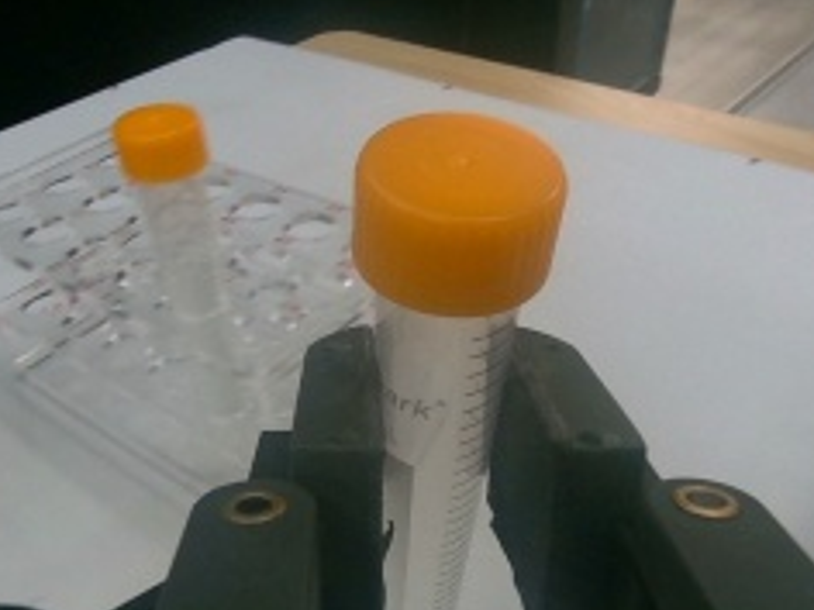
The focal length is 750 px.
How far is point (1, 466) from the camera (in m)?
0.264
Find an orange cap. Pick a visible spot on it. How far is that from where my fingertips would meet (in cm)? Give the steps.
Where the fingertips would meet: at (441, 443), depth: about 11.2 cm
Orange cap: at (460, 177), depth: about 6.6 cm
Forward = object depth - fingertip depth = 6.6 - 11.2 = -4.6 cm
Right of the fingertips: about -0.2 cm
Down from the fingertips: about -2.6 cm
Total distance = sqrt(forward^2 + right^2 + down^2) = sqrt((-4.6)^2 + (-0.2)^2 + (-2.6)^2) = 5.3 cm
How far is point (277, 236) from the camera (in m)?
0.233
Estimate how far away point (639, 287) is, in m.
0.321
